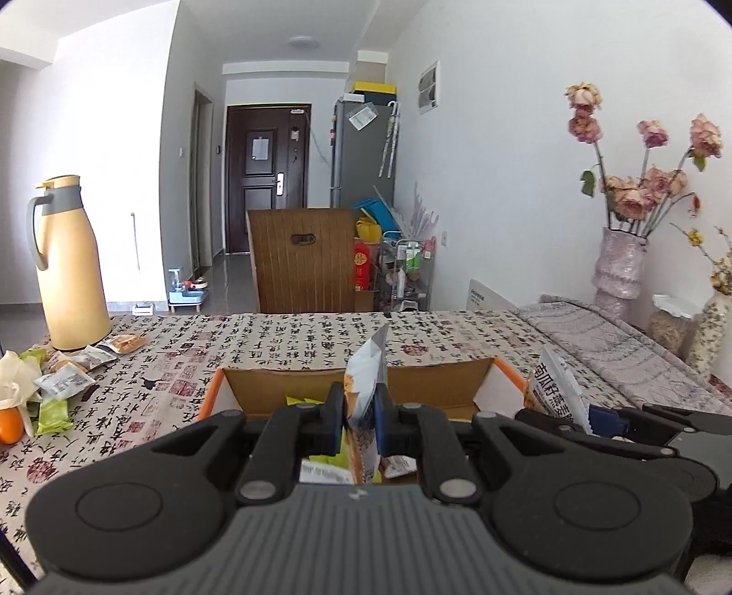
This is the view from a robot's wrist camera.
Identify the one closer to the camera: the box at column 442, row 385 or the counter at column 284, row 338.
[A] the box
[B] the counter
[A]
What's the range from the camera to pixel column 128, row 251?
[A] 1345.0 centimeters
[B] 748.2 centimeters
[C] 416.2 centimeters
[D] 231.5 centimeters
[D]
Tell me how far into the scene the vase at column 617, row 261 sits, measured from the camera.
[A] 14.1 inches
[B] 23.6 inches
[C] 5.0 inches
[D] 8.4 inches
[B]
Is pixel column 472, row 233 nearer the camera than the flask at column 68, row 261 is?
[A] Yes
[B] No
[B]
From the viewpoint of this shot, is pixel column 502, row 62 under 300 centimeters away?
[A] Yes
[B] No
[A]
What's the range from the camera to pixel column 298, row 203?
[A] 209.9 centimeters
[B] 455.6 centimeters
[B]
